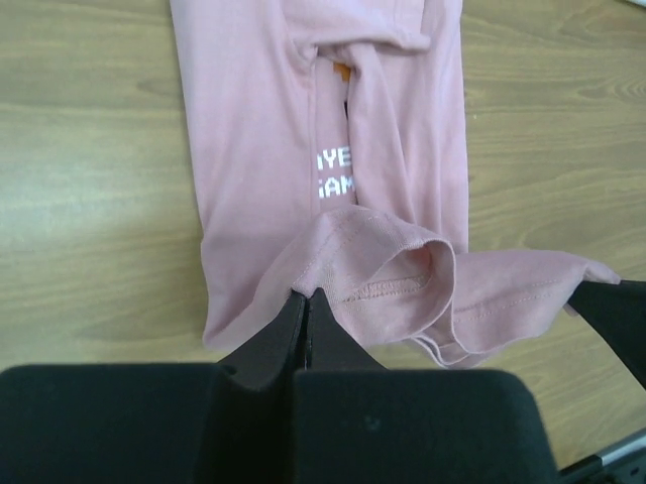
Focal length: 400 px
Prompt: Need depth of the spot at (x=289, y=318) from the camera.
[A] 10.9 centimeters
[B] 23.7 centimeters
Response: [A]

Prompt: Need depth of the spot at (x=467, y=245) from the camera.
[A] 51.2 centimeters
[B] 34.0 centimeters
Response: [B]

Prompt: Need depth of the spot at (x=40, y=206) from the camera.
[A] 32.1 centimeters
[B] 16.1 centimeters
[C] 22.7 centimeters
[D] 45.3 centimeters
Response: [C]

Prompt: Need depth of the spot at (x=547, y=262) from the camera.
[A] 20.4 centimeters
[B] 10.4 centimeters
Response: [A]

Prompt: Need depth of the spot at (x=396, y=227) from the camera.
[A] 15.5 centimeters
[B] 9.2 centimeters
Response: [A]

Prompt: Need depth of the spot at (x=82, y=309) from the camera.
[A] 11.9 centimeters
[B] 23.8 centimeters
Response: [B]

